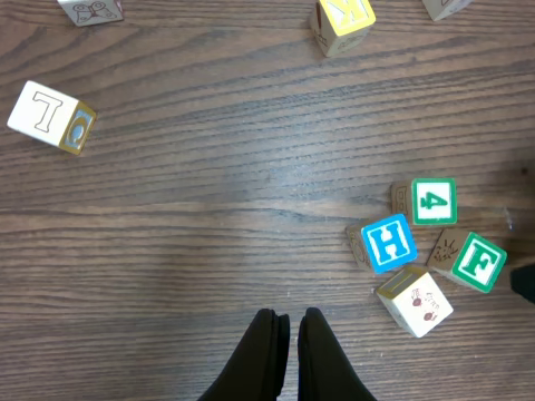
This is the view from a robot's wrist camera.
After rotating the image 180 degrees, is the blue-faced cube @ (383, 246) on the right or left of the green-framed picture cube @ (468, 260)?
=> right
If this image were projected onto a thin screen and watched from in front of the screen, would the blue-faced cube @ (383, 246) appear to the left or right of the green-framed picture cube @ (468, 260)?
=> left
